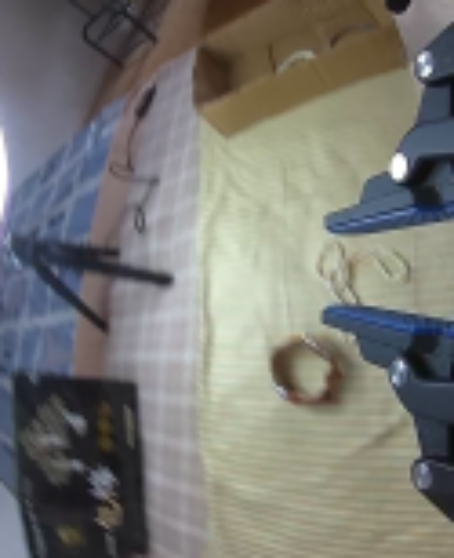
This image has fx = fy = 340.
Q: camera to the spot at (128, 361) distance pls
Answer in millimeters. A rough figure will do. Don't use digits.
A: Four hundred fourteen millimetres.
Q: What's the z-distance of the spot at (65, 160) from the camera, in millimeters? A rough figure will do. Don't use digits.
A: Eight hundred sixty-four millimetres.
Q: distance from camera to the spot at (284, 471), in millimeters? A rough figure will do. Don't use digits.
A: Two hundred fifty-six millimetres.
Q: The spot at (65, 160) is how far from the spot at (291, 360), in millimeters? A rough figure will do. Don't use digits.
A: Eight hundred seventy-eight millimetres.
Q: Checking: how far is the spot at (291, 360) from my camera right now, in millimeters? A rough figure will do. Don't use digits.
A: Two hundred eighty-six millimetres.
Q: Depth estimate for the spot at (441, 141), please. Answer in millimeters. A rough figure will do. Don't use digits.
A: Fifty-seven millimetres.
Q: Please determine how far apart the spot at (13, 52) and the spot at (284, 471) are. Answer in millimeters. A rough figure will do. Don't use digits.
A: Two thousand one hundred ninety-five millimetres.
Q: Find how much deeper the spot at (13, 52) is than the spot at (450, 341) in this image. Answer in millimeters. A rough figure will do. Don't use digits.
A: One thousand two hundred seventy-two millimetres.
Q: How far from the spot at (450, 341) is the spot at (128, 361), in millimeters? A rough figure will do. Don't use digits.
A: Four hundred three millimetres.
